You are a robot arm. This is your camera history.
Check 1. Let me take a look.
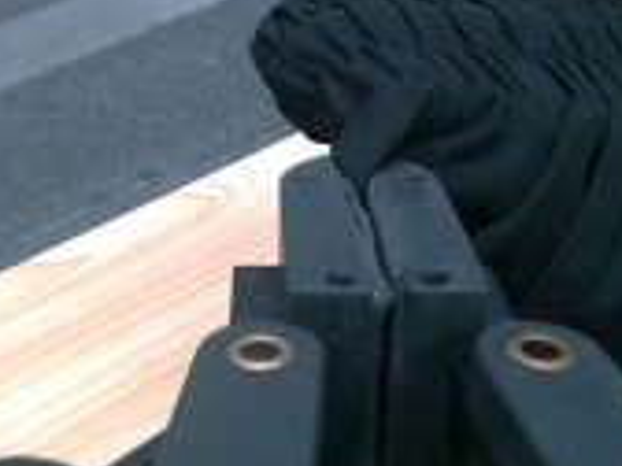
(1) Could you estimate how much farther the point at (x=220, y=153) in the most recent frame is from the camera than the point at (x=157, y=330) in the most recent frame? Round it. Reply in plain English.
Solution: 0.9 metres.
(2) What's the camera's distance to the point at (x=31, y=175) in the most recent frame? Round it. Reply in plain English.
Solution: 1.2 metres.
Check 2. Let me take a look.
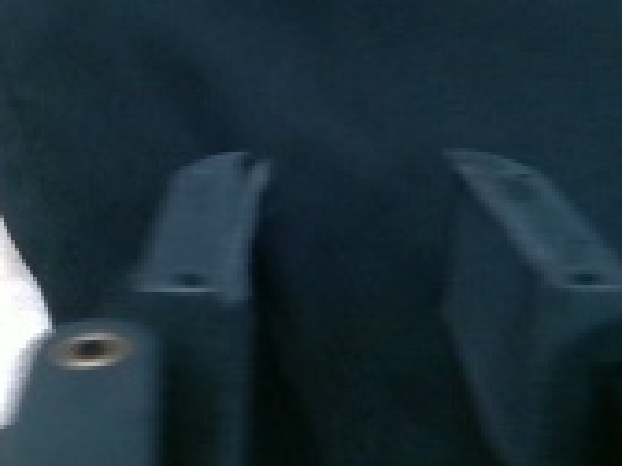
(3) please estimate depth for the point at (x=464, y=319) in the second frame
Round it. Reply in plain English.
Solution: Looks like 0.1 metres.
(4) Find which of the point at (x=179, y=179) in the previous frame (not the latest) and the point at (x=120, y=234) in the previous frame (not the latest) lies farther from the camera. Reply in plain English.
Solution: The point at (x=179, y=179) in the previous frame (not the latest) is further.
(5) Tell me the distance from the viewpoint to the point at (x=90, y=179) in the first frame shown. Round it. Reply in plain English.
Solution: 1.2 metres.
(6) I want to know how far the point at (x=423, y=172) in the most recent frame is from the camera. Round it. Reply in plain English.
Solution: That's 0.1 metres.
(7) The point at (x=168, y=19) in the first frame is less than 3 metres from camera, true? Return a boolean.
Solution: true
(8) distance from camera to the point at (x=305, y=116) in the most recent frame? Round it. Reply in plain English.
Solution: It's 0.1 metres away.
